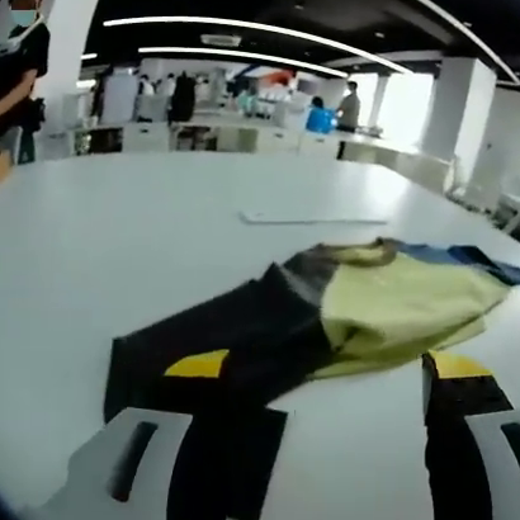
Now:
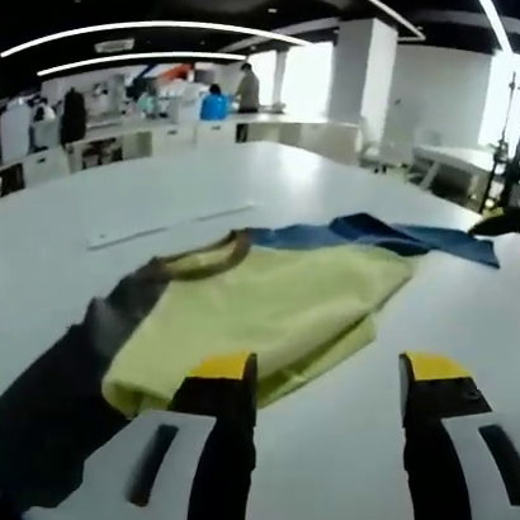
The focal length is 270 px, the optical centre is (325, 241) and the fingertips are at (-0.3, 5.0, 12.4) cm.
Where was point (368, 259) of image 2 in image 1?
[480, 279]
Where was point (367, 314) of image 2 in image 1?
[479, 315]
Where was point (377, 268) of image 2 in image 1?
[486, 287]
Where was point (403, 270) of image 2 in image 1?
[501, 293]
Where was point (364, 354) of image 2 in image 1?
[475, 341]
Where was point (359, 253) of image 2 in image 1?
[473, 274]
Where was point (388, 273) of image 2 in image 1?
[493, 292]
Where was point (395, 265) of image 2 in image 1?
[497, 288]
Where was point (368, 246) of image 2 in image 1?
[480, 271]
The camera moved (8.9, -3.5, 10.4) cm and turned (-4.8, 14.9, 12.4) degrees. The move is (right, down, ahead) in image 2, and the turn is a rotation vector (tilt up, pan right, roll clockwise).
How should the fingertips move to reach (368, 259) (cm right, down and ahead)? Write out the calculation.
In image 1: (480, 279)
Lens distortion: too large to triangulate
Depth ≈ 30.1 cm
Right of the camera = (x − centre x) × depth ÷ focal length = (368 − 325) × 30.1 ÷ 270 = 4.8 cm
Down from the camera = (y − centre y) × depth ÷ focal length = (259 − 241) × 30.1 ÷ 270 = 2.0 cm
From the fingertips = (right, down, depth) − fingertips = (4.8, 2.0, 30.1) − (-0.3, 5.0, 12.4) = (5.1, -3.0, 17.7) cm
Would closing now pinch that exact spot? no
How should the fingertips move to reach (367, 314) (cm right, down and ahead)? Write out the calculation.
In image 1: (479, 315)
Lens distortion: too large to triangulate
Depth ≈ 24.6 cm
Right of the camera ≈ 4.0 cm
Down from the camera ≈ 6.9 cm
From the fingertips = (right, down, depth) − fingertips = (4.0, 6.9, 24.6) − (-0.3, 5.0, 12.4) = (4.3, 1.9, 12.2) cm
Would closing now pinch that exact spot? no
